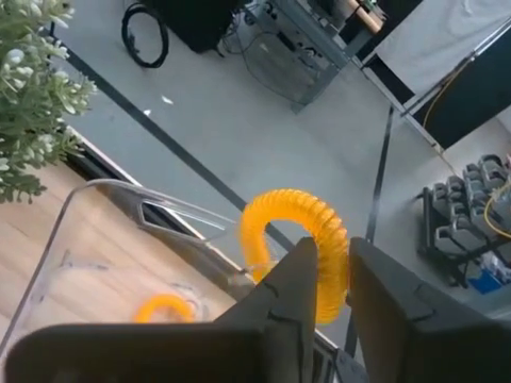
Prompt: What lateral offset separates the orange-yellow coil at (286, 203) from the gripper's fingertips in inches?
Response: 0.6 inches to the left to line up with the orange-yellow coil at (286, 203).

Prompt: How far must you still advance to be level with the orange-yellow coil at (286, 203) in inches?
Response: 0.6 inches ahead.

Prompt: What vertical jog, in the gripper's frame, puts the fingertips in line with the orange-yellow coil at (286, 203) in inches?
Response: Just 0.4 inches up.

